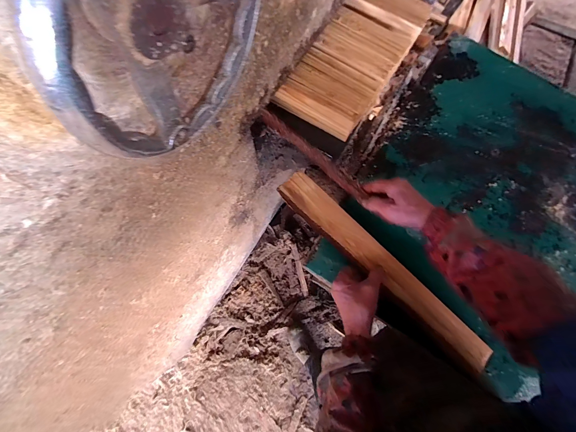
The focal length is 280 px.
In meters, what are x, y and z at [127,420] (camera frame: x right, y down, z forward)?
(-0.658, 0.840, 1.143)

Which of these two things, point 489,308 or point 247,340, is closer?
point 489,308

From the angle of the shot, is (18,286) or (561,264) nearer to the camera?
(18,286)

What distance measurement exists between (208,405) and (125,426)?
0.332 metres

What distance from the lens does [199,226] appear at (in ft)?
1.674

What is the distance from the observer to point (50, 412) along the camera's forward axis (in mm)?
388

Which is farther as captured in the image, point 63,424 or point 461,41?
point 461,41

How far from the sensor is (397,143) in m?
0.593

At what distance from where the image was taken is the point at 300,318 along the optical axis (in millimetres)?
1267

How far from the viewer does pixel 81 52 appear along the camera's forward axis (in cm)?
17.2

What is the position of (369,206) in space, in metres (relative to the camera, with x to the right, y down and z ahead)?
(0.142, -0.016, 0.483)

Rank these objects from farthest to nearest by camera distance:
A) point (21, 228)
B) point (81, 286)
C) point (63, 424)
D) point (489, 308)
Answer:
point (63, 424) > point (489, 308) > point (81, 286) > point (21, 228)

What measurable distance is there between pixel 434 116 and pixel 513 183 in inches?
8.42

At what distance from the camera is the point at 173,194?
0.367m

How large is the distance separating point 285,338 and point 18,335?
111.2cm

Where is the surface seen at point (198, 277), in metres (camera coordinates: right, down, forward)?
(-0.226, 0.154, 0.701)

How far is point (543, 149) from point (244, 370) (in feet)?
4.160

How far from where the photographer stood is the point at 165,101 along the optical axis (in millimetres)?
196

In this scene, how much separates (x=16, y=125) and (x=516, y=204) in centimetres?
74.4

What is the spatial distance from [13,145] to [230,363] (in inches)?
49.76

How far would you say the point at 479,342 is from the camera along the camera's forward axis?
488 mm

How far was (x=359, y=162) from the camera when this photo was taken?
0.586 metres

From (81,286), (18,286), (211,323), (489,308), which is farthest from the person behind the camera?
(211,323)
